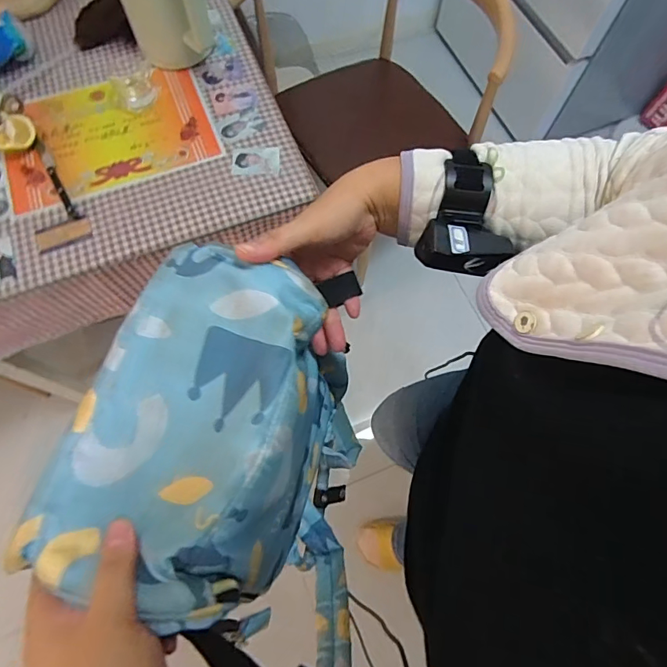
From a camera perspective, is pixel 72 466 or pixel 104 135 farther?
pixel 104 135

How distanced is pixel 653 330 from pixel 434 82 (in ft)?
6.551

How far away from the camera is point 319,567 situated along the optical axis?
612 mm

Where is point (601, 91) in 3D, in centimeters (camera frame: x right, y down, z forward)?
(94.7, -86.2, 155.7)

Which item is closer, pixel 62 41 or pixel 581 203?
pixel 581 203

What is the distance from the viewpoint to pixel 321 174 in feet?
3.815

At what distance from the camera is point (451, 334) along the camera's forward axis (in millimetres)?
1315

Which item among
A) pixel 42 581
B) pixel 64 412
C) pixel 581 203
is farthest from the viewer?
pixel 64 412

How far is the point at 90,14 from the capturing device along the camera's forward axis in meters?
0.877

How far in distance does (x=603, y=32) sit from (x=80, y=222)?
150.1 centimetres

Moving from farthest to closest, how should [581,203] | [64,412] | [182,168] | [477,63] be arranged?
[477,63] > [64,412] > [182,168] > [581,203]

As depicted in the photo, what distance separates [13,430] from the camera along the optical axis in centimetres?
130.5

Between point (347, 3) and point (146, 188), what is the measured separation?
4.296 ft

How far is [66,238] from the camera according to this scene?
744 millimetres

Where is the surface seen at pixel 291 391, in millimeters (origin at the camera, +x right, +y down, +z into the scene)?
(-28, 37, 309)

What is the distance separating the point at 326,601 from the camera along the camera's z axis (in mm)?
578

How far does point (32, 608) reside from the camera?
26.0 centimetres

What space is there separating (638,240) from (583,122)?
71.24 inches

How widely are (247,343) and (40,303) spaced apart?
0.623 metres

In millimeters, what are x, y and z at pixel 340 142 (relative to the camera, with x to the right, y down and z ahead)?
(19, -551, 1268)

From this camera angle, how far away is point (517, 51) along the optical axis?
50.67 inches

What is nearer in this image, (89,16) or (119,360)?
(119,360)

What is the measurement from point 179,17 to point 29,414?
1.144m
